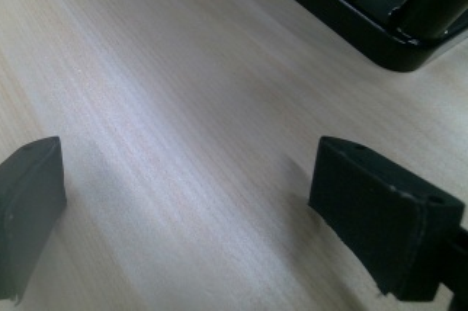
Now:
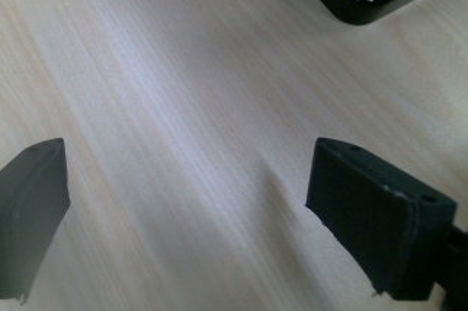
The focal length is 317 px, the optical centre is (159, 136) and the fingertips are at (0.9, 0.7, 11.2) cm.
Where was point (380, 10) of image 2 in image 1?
[427, 56]
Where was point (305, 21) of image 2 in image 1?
[345, 69]
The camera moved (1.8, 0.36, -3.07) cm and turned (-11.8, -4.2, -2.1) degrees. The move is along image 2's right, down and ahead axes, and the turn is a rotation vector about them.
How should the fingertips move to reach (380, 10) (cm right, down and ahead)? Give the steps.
Same point in image 1: (427, 56)
Lens distortion: small
With the camera's turn undone = (427, 56) rotated by (11.8, 4.2, 2.1) degrees = (498, -15)
Parallax in x = 498 − 380 = 118 px
Pixels from centre = 498 − 159 = 339 px
Depth = (focal length × move right − pixels from centre × move ahead) ÷ parallax = (317 × 1.8 − 339 × (-3.07)) ÷ 118 = (570.6 − (-1040.73)) ÷ 118 = 1611.33 ÷ 118 = 13.7 cm
Right of the camera = (x − centre x) × depth ÷ focal length = (380 − 159) × 13.7 ÷ 317 = 9.6 cm
Down from the camera = (y − centre y) × depth ÷ focal length = (10 − 136) × 13.7 ÷ 317 = -5.4 cm
Offset = (right, down, depth) − fingertips = (9.6, -5.4, 13.7) − (0.9, 0.7, 11.2) = (8.7, -6.1, 2.5) cm
Between the fingers? no
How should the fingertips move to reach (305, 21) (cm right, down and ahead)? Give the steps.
Same point in image 1: (345, 69)
Lens distortion: small
With the camera's turn undone = (345, 69) rotated by (11.8, 4.2, 2.1) degrees = (396, 0)
Parallax in x = 396 − 305 = 91 px
Pixels from centre = 396 − 159 = 237 px
Depth = (focal length × move right − pixels from centre × move ahead) ÷ parallax = (317 × 1.8 − 237 × (-3.07)) ÷ 91 = (570.6 − (-727.59)) ÷ 91 = 1298.19 ÷ 91 = 14.3 cm
Right of the camera = (x − centre x) × depth ÷ focal length = (305 − 159) × 14.3 ÷ 317 = 6.6 cm
Down from the camera = (y − centre y) × depth ÷ focal length = (21 − 136) × 14.3 ÷ 317 = -5.2 cm
Offset = (right, down, depth) − fingertips = (6.6, -5.2, 14.3) − (0.9, 0.7, 11.2) = (5.7, -5.9, 3.1) cm
Between the fingers? no
